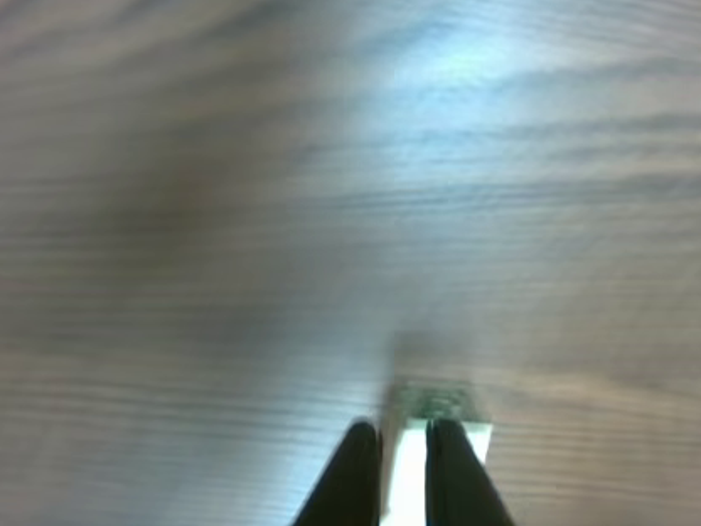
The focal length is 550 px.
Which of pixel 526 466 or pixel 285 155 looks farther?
pixel 526 466

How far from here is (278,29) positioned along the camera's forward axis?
0.549 ft

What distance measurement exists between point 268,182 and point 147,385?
0.269ft

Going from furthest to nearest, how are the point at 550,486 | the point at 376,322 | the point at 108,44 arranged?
the point at 550,486 > the point at 376,322 > the point at 108,44

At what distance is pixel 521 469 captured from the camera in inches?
8.40

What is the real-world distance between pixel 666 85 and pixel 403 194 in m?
0.10

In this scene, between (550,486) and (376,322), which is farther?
(550,486)

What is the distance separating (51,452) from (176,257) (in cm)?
8.4

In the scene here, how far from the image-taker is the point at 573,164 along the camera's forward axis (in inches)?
7.18

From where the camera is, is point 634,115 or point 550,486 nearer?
point 634,115

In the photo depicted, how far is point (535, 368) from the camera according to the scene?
0.20 metres

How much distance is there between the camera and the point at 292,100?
0.567 feet

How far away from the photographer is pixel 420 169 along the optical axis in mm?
180

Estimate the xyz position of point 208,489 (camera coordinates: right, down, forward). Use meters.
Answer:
(-0.052, 0.083, 0.207)

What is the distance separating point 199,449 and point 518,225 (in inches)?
5.47

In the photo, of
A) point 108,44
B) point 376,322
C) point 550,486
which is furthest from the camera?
point 550,486

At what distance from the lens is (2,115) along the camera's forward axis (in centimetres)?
17.0

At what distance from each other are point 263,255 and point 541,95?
0.350 feet

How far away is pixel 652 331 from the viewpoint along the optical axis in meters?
0.20

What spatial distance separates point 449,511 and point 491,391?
0.15 metres

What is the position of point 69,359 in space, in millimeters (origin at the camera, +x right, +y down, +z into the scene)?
(-93, 32, 191)

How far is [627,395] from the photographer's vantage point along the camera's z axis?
8.16 inches

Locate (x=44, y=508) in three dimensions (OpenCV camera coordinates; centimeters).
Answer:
(-10.9, 8.8, 20.5)
